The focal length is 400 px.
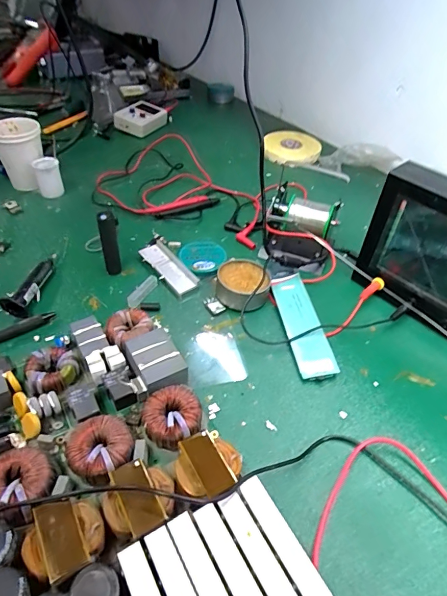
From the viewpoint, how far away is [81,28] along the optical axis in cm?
107.7

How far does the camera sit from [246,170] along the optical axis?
788 millimetres

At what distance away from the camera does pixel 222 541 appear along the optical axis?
0.281m

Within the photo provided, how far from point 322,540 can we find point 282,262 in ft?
0.949

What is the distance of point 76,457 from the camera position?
31.3cm

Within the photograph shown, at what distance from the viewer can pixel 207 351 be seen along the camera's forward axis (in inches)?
25.18

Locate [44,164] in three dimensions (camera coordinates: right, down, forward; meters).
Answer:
(-0.273, -0.204, 0.613)

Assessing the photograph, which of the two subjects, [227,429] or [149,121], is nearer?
[227,429]

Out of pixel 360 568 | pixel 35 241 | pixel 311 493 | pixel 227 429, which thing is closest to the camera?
pixel 360 568

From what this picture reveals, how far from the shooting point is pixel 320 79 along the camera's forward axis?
2.866 ft

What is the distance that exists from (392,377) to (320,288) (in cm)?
15.7

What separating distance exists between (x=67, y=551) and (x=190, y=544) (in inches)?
3.20

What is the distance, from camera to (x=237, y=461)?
0.320m

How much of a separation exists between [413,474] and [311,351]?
0.467 ft

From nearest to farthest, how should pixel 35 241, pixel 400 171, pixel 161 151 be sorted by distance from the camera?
1. pixel 400 171
2. pixel 35 241
3. pixel 161 151

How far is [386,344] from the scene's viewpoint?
448mm

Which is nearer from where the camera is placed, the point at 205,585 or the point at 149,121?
the point at 205,585

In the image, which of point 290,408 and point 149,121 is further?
point 149,121

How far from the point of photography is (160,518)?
0.284 metres

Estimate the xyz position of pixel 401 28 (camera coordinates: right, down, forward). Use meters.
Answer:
(0.364, -0.549, 0.820)

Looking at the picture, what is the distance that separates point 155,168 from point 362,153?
0.372 metres

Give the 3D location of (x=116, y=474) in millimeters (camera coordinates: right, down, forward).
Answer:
(-80, 132, 301)

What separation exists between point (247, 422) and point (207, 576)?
0.133 m
